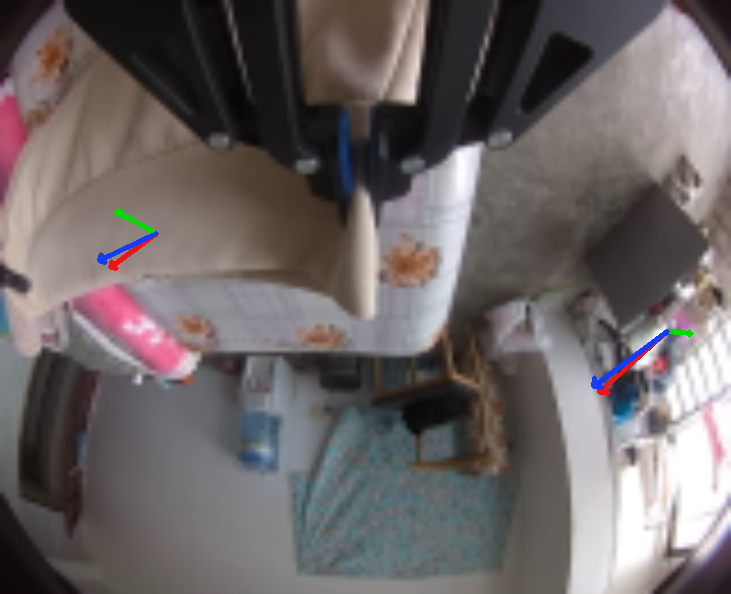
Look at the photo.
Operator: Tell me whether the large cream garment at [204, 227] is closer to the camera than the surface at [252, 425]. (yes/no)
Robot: Yes.
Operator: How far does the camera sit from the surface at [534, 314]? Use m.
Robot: It's 1.188 m away.
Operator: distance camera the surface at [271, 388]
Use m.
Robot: About 1.551 m.
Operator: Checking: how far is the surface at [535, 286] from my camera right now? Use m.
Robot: 1.161 m or so.
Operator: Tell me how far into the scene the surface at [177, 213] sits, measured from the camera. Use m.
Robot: About 0.147 m from the camera.
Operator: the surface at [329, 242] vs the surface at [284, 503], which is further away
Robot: the surface at [284, 503]
